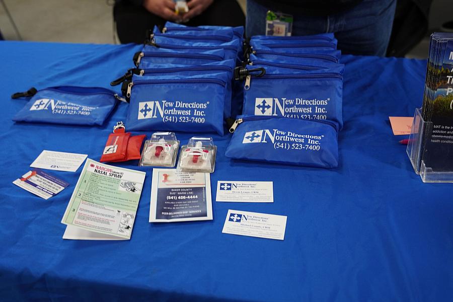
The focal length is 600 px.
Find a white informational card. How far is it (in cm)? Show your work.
Pixel: (103, 203)
Edge pixels: (76, 238), (130, 169)
Span in pixels = sqrt((130 - 76)^2 + (238 - 169)^2) = 88 px
Actual span: about 13.5 cm
Distance from the camera = focal length * actual span / span in pixels = 600 * 13.5 / 88 = 92.0 cm
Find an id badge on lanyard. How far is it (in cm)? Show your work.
Pixel: (278, 24)
Edge pixels: (266, 20), (292, 27)
Span in pixels = sqrt((292 - 266)^2 + (27 - 20)^2) = 27 px
Actual span: about 5.8 cm
Distance from the camera = focal length * actual span / span in pixels = 600 * 5.8 / 27 = 128.9 cm
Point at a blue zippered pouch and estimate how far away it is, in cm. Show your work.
Pixel: (183, 72)
Edge pixels: (112, 81), (236, 81)
Span in pixels = 236 - 112 = 124 px
Actual span: about 23.5 cm
Distance from the camera = focal length * actual span / span in pixels = 600 * 23.5 / 124 = 113.7 cm
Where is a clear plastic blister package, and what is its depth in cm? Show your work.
Pixel: (160, 150)
Edge pixels: (140, 165), (175, 138)
Span in pixels = sqrt((175 - 140)^2 + (165 - 138)^2) = 44 px
Actual span: about 7.8 cm
Distance from the camera = focal length * actual span / span in pixels = 600 * 7.8 / 44 = 106.4 cm
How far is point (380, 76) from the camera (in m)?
1.210
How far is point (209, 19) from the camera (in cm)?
162.3
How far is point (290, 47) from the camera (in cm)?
121.2
